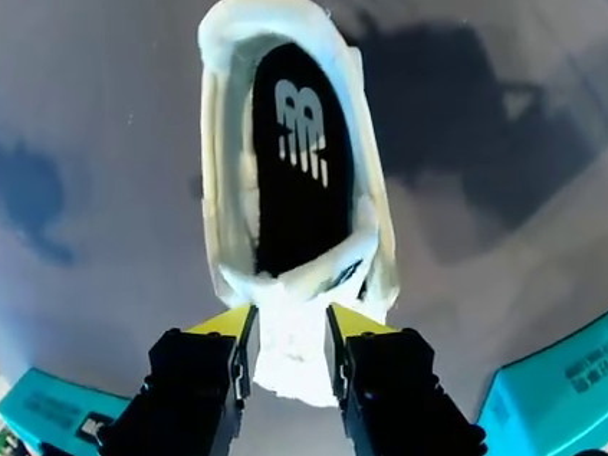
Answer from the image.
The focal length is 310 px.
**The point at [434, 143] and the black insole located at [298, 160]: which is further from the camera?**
the point at [434, 143]

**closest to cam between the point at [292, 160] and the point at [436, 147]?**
the point at [292, 160]

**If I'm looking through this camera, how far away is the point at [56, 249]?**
about 0.253 m

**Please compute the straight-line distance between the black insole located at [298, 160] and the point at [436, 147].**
about 0.106 m

